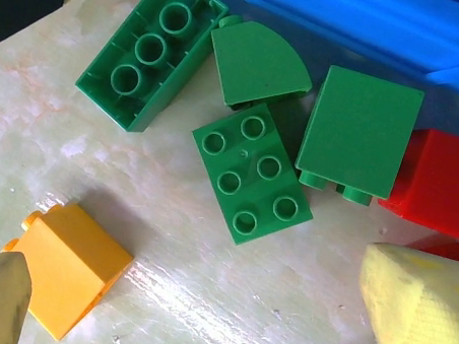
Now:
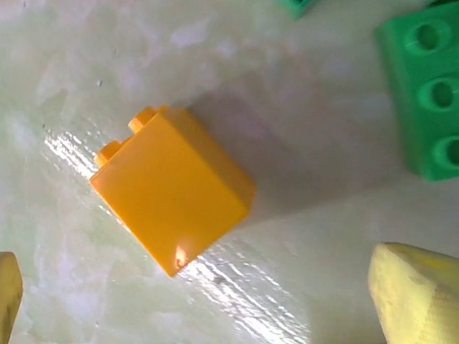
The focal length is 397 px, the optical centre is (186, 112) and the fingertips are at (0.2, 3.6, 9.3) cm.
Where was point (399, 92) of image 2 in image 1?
[213, 180]
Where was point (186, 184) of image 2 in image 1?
[62, 268]
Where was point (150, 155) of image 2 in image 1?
[36, 248]
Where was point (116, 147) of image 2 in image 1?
[14, 242]
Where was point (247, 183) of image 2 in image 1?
[123, 257]
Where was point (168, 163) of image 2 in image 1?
[48, 253]
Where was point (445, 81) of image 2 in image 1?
[229, 173]
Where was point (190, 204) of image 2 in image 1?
[66, 284]
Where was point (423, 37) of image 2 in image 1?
[212, 142]
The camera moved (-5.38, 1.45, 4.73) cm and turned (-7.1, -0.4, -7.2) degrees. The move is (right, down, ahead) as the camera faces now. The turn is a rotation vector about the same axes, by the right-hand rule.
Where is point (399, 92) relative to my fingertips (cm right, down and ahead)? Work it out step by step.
In image 1: (213, 180)
Lens distortion: small
Without the rotation = (213, 180) rotated by (7.1, 0.4, 7.2) degrees = (210, 133)
Disparity in x = 210 − 399 = -189 px
Pixels from centre = 210 − 186 = 24 px
Depth = (focal length × move right − pixels from centre × move ahead) ÷ disparity = (397 × (-5.38) − 24 × 4.73) ÷ (-189) = (-2135.86 − 113.52) ÷ (-189) = -2249.38 ÷ (-189) = 11.9 cm
Right of the camera = (x − centre x) × depth ÷ focal length = (399 − 186) × 11.9 ÷ 397 = 6.4 cm
Down from the camera = (y − centre y) × depth ÷ focal length = (92 − 112) × 11.9 ÷ 397 = -0.6 cm
Offset = (right, down, depth) − fingertips = (6.4, -0.6, 11.9) − (0.2, 3.6, 9.3) = (6.2, -4.2, 2.6) cm
Between the fingers? no
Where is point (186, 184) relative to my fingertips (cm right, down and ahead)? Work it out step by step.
In image 1: (62, 268)
Lens distortion: small
Without the rotation = (62, 268) rotated by (7.1, 0.4, 7.2) degrees = (55, 198)
Disparity in x = 55 − 186 = -131 px
Pixels from centre = 55 − 186 = -131 px
Depth = (focal length × move right − pixels from centre × move ahead) ÷ disparity = (397 × (-5.38) − (-131) × 4.73) ÷ (-131) = (-2135.86 − (-619.63)) ÷ (-131) = -1516.23 ÷ (-131) = 11.6 cm
Right of the camera = (x − centre x) × depth ÷ focal length = (186 − 186) × 11.6 ÷ 397 = 0.0 cm
Down from the camera = (y − centre y) × depth ÷ focal length = (184 − 112) × 11.6 ÷ 397 = 2.1 cm
Offset = (right, down, depth) − fingertips = (0.0, 2.1, 11.6) − (0.2, 3.6, 9.3) = (-0.2, -1.5, 2.3) cm
Between the fingers? no
